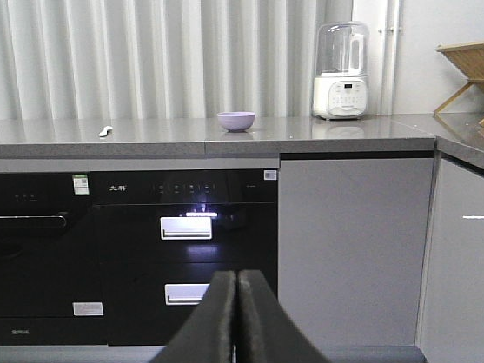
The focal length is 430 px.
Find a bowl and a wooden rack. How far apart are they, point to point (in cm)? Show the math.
Bowl: at (236, 122), depth ≈ 139.9 cm
Wooden rack: at (482, 73), depth ≈ 156.9 cm
Offset in the image plane ≈ 90.5 cm
Depth offset = 156.9 - 139.9 = 17.0 cm
Straight-line distance = sqrt(offset in the image plane^2 + depth offset^2) = sqrt(90.5^2 + 17.0^2) = 92.1 cm
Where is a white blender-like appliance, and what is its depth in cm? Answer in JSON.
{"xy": [341, 73], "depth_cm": 165.7}
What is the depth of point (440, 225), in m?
1.262
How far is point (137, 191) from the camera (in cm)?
133.1
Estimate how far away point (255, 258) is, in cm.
139.1
